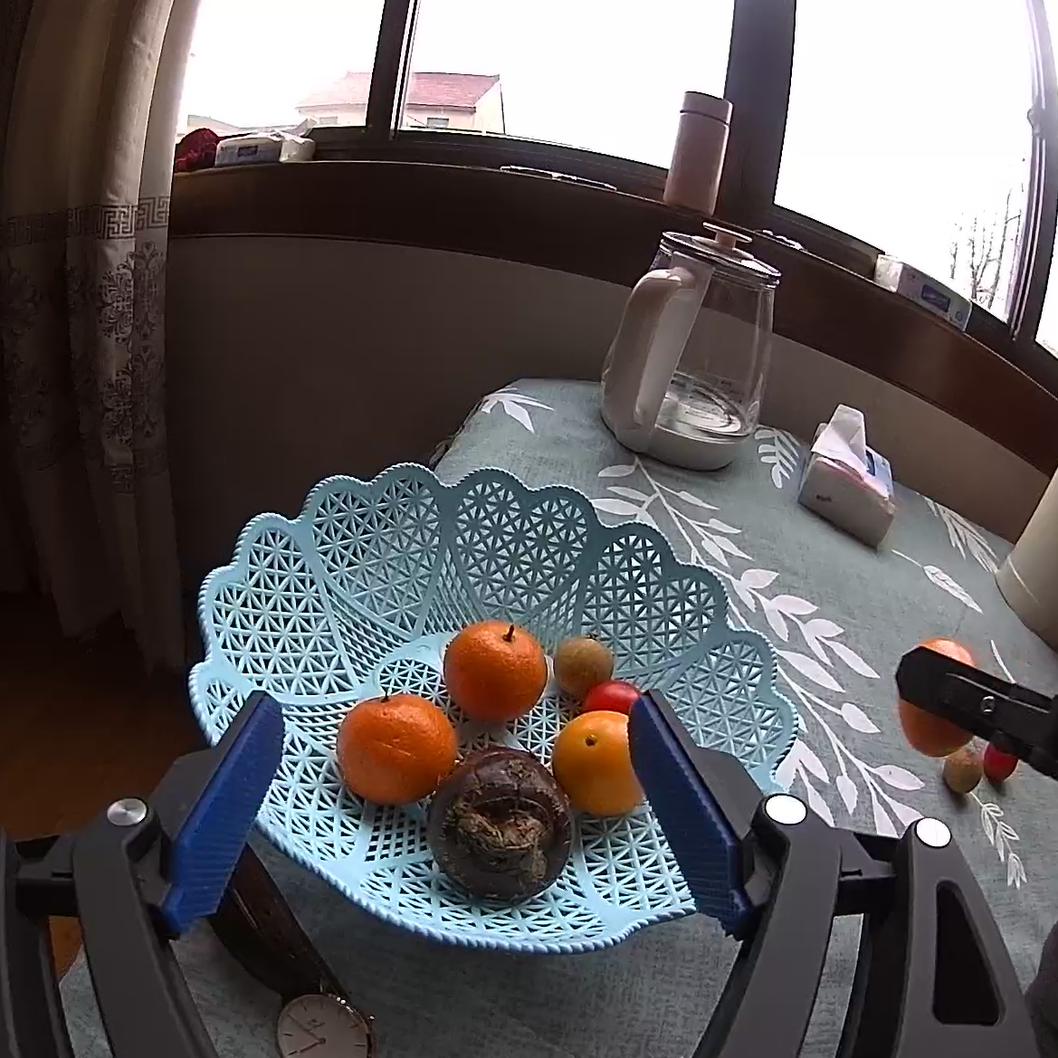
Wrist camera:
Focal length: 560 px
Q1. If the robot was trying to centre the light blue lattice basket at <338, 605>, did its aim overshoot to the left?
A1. No.

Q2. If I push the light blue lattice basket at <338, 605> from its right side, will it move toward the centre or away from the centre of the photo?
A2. Away from the centre.

